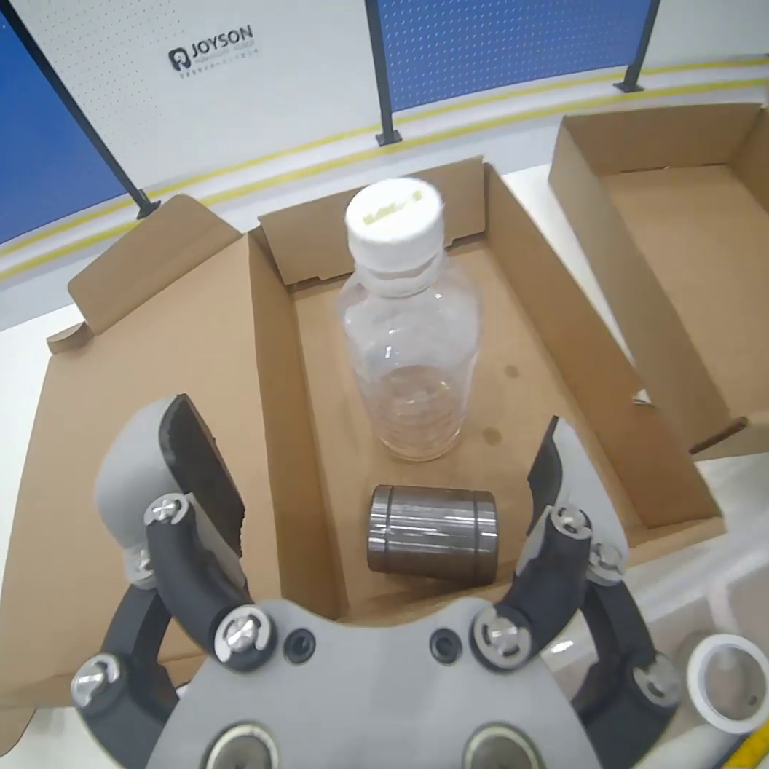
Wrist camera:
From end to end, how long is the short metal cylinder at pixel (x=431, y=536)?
69 millimetres
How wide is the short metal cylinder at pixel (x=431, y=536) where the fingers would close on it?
49 millimetres
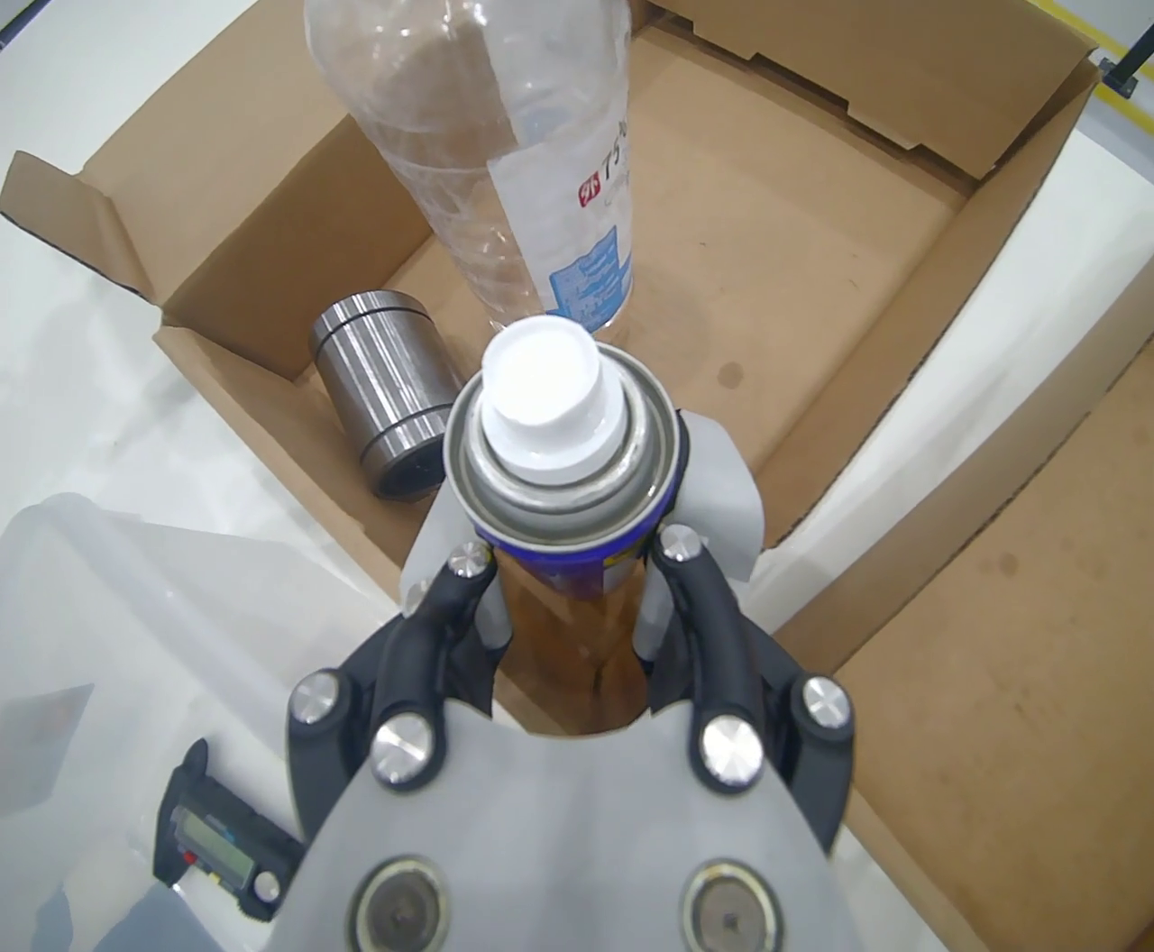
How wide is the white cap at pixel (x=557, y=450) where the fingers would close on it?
24 millimetres
